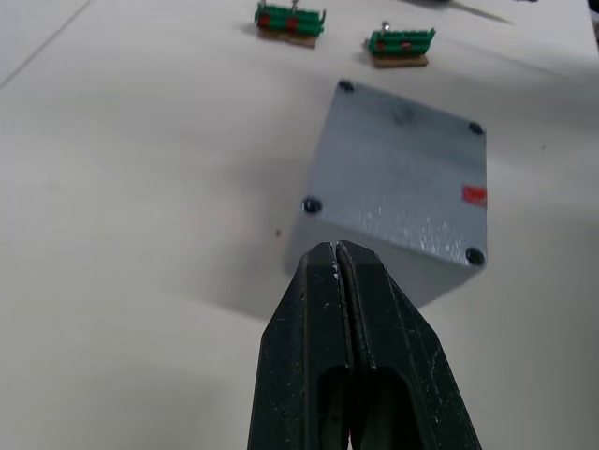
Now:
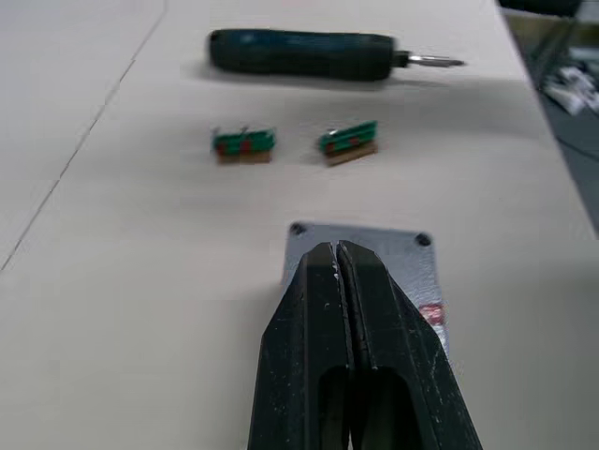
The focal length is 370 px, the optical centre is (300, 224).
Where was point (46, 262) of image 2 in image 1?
[65, 89]
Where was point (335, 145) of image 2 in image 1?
[385, 45]
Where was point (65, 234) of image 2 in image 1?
[88, 67]
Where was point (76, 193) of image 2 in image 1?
[105, 31]
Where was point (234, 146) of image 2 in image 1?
[280, 20]
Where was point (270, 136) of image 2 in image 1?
[321, 19]
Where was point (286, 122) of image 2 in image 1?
[338, 15]
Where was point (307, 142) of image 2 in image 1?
[356, 38]
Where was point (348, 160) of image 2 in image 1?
[395, 66]
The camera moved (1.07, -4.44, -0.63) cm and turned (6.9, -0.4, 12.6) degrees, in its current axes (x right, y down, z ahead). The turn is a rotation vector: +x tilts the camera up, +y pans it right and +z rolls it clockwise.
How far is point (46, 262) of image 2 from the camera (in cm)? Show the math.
In image 1: (65, 89)
Lens distortion: small
Corrected for the turn = (65, 89) rotated by (-6.9, 0.4, -12.6) degrees = (57, 189)
Parallax in y = 189 - 262 = -73 px
Pixels from centre = 189 - 224 = -35 px
Depth = (focal length * move down - pixels from centre * move ahead) / parallax = (370 * (-4.44) - (-35) * (-0.63)) / (-73) = (-1642.8 - 22.05) / (-73) = -1664.85 / (-73) = 22.8 cm
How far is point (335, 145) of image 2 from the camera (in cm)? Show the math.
In image 1: (385, 45)
Lens distortion: small
Corrected for the turn = (385, 45) rotated by (-6.9, 0.4, -12.6) degrees = (349, 83)
Parallax in y = 83 - 145 = -62 px
Pixels from centre = 83 - 224 = -141 px
Depth = (focal length * move down - pixels from centre * move ahead) / parallax = (370 * (-4.44) - (-141) * (-0.63)) / (-62) = (-1642.8 - 88.83) / (-62) = -1731.63 / (-62) = 27.9 cm
